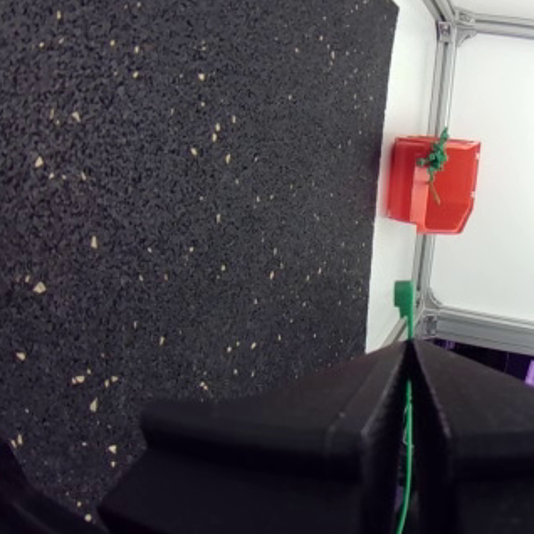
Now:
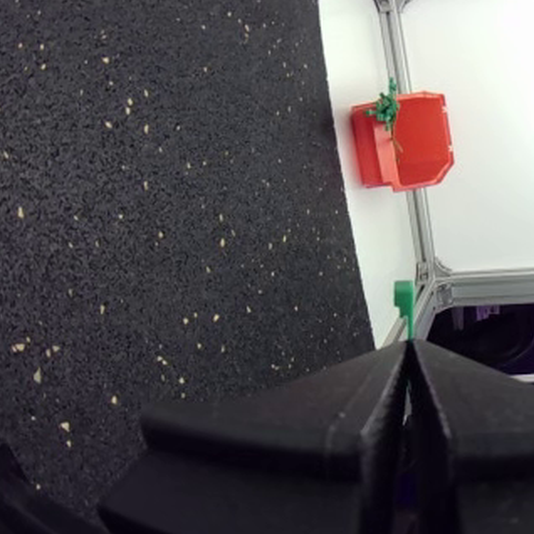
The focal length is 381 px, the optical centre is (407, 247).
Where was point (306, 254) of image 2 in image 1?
[332, 285]
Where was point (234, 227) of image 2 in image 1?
[283, 260]
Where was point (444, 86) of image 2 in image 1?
[483, 135]
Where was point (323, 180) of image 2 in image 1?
[360, 214]
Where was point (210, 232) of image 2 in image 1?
[264, 265]
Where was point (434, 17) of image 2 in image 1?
[490, 61]
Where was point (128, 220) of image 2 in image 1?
[197, 253]
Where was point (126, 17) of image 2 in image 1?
[229, 29]
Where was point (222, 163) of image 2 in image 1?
[286, 197]
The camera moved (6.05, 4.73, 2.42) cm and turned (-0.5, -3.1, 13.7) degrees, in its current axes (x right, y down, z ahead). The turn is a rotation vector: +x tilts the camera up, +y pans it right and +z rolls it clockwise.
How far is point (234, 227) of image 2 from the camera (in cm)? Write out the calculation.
In image 1: (283, 260)
Lens distortion: too large to triangulate
Depth by eye ≈ 29.2 cm
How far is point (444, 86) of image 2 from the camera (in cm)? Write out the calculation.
In image 1: (483, 135)
Lens distortion: too large to triangulate
Depth by eye ≈ 79.9 cm
